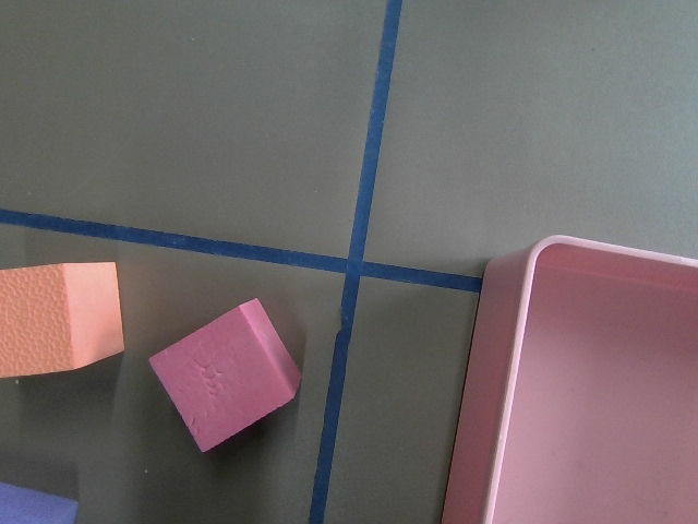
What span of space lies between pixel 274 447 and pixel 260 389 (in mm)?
81

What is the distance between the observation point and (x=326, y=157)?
34.3 cm

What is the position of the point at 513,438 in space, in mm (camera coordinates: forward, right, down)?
(344, 111, 121)

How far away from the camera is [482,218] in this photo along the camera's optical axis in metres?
0.345

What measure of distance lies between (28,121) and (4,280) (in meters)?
0.123

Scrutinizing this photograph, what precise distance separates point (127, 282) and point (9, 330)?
0.251 ft

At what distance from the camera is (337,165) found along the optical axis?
0.343 m

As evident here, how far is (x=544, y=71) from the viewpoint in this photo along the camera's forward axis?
13.54 inches

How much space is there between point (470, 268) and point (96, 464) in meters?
0.289

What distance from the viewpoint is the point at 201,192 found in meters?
0.342

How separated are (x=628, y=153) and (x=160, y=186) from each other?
0.320 metres

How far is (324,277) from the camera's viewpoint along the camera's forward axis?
344 mm

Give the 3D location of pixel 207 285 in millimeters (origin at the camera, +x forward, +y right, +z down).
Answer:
(343, -97, 17)

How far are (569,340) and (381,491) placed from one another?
166 mm

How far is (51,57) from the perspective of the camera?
340mm

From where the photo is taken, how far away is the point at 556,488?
1.133ft

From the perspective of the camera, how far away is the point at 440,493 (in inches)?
13.67

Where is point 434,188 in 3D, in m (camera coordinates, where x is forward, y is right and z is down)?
(0.344, 0.057, -0.049)
